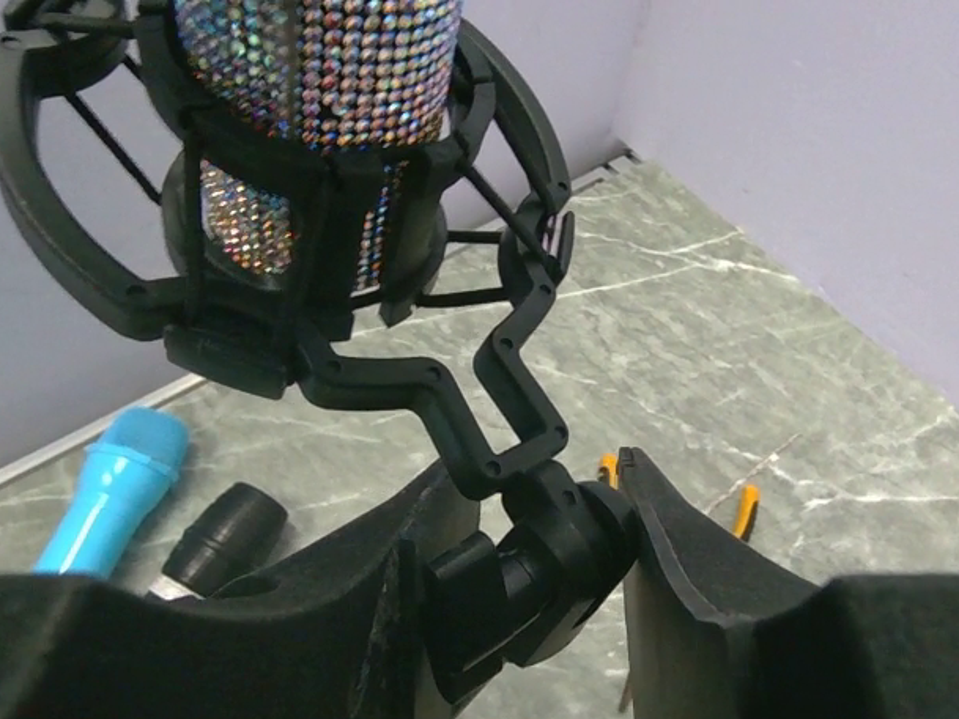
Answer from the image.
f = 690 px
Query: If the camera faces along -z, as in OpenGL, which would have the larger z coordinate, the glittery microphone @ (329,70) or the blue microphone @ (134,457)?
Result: The glittery microphone
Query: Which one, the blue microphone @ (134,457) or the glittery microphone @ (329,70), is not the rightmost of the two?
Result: The blue microphone
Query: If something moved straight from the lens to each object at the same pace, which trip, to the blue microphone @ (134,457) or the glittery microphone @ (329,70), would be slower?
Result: The blue microphone
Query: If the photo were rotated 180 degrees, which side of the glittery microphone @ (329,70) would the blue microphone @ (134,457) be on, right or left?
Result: Right
